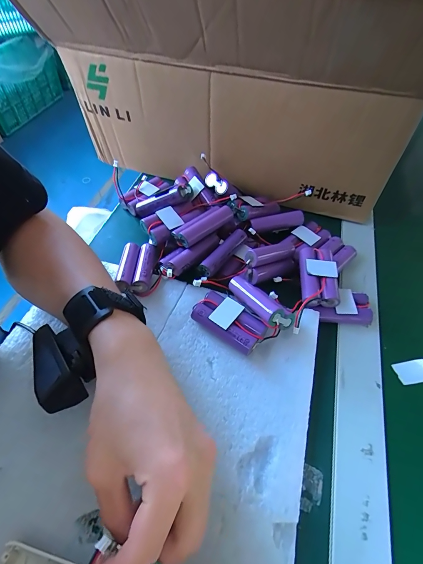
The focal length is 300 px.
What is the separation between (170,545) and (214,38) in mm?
375

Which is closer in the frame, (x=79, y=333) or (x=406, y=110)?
(x=79, y=333)

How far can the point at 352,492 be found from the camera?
223 mm

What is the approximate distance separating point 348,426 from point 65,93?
2.528m

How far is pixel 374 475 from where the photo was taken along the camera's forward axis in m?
0.232

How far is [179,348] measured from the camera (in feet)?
0.909

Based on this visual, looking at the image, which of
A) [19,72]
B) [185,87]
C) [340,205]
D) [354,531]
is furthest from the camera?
[19,72]

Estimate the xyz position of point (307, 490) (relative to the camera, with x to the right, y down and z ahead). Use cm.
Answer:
(7.3, 15.7, 22.5)

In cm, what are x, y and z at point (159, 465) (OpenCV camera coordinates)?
(-2.6, 9.3, 15.2)

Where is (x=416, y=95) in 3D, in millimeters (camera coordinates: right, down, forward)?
(180, -164, 261)

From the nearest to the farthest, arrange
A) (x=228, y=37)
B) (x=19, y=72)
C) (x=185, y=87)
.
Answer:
1. (x=228, y=37)
2. (x=185, y=87)
3. (x=19, y=72)

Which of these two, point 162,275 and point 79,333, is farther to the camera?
point 162,275

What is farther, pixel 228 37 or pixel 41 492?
pixel 228 37

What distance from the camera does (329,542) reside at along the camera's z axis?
20.6 centimetres

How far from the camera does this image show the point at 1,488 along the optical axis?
0.210 m

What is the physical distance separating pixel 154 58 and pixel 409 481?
5.288 ft

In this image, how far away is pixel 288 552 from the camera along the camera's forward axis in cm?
19.7

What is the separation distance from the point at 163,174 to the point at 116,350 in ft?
1.009

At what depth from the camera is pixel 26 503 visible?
0.678ft

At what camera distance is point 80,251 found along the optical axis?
28.6 centimetres

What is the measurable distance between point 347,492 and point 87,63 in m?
0.484

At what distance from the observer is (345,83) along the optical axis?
267 mm

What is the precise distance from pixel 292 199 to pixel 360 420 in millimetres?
263
